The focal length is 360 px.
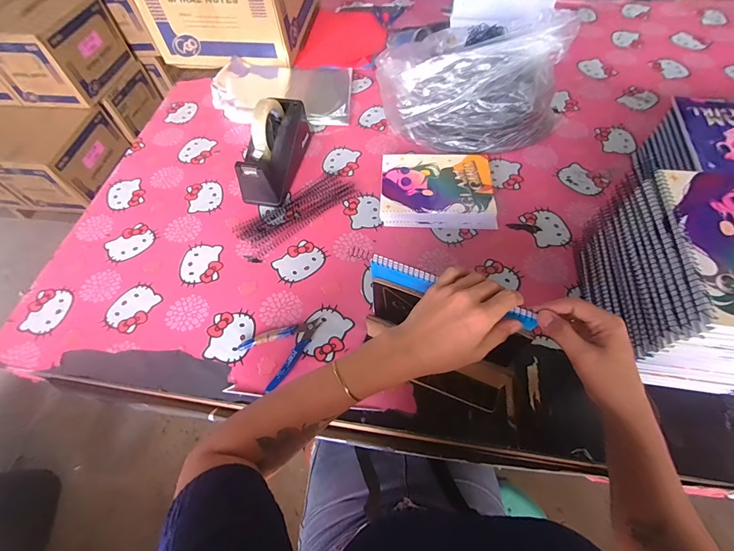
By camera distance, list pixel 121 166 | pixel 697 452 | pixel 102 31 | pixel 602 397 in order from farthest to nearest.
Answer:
1. pixel 102 31
2. pixel 121 166
3. pixel 697 452
4. pixel 602 397

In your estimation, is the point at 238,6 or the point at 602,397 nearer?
the point at 602,397

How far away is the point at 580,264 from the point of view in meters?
0.570

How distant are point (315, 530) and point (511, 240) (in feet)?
1.887

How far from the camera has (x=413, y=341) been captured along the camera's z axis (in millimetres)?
349

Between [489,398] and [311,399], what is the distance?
25.9cm

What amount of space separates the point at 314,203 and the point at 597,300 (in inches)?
19.31

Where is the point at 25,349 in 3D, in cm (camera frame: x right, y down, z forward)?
(-53.2, 11.5, 55.6)

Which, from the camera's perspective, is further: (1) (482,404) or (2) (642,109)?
(2) (642,109)

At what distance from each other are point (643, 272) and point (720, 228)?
79 mm

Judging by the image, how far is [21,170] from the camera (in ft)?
5.165

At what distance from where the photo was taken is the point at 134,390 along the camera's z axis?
1.689 ft

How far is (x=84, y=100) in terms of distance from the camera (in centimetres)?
163.7

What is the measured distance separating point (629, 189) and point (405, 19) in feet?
2.843

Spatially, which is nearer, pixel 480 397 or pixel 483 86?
pixel 480 397

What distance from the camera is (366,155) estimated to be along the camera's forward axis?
0.741m

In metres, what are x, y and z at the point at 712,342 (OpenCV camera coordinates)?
(0.338, 0.065, 0.349)

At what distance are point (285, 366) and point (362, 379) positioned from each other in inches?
7.79

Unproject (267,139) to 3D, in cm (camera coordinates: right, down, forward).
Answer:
(-18.0, -24.5, 64.5)

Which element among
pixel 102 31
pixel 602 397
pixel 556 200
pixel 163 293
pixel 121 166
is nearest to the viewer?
pixel 602 397

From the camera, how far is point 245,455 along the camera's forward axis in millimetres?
331

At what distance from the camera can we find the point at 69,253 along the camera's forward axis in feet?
2.115

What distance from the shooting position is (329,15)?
3.407ft
